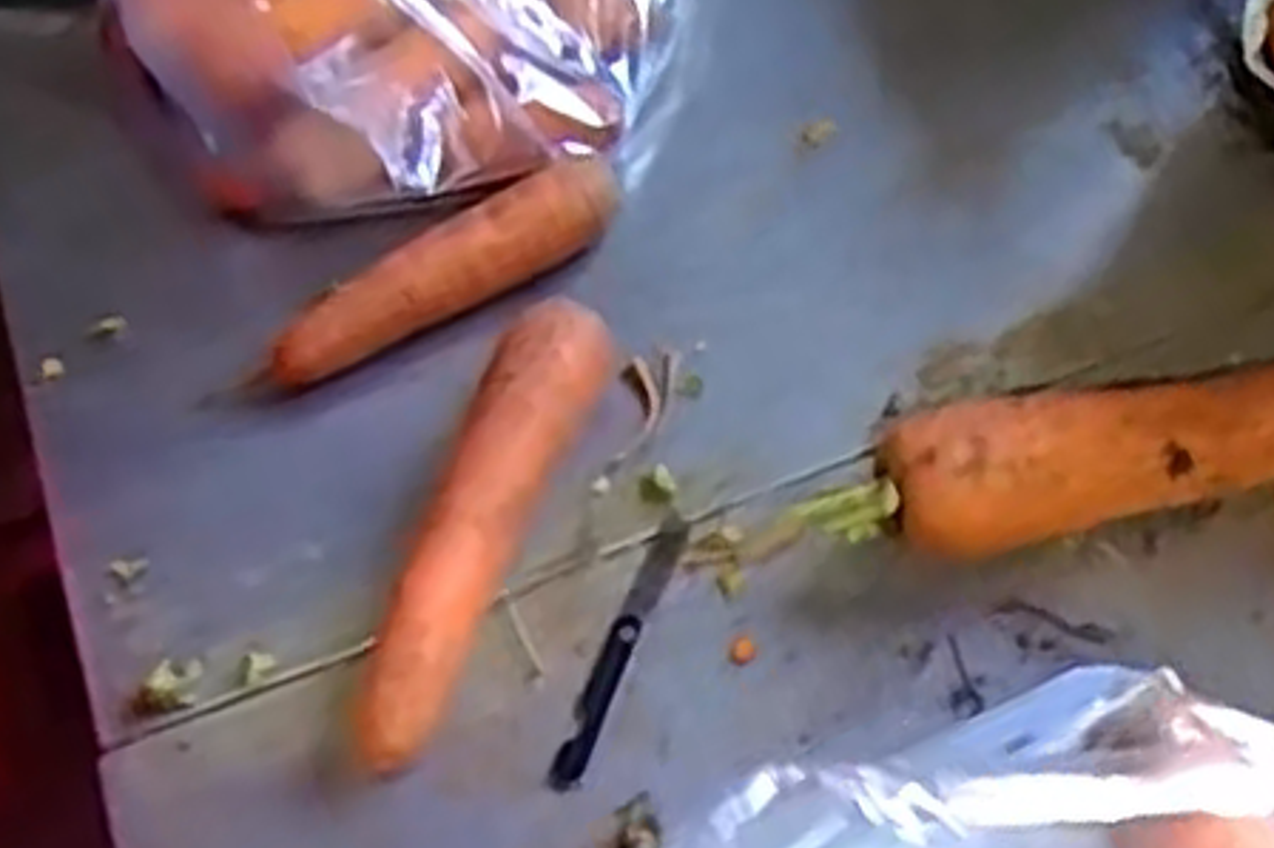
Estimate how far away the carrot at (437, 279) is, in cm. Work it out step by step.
Edge pixels: (254, 377), (617, 184)
Real size across the view ≈ 17.4 cm
Size in the image = √((617 - 254)² + (377 - 184)²) = 411 px
Focal length ≈ 1720 px
Distance from the camera = focal length · real size / size in the image = 1720 · 17.4 / 411 = 72.8 cm
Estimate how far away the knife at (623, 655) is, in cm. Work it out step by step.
Edge pixels: (679, 517), (554, 792)
Real size across the view ≈ 11.5 cm
Size in the image = √((679 - 554)² + (792 - 517)²) = 302 px
Distance from the camera = focal length · real size / size in the image = 1720 · 11.5 / 302 = 65.5 cm
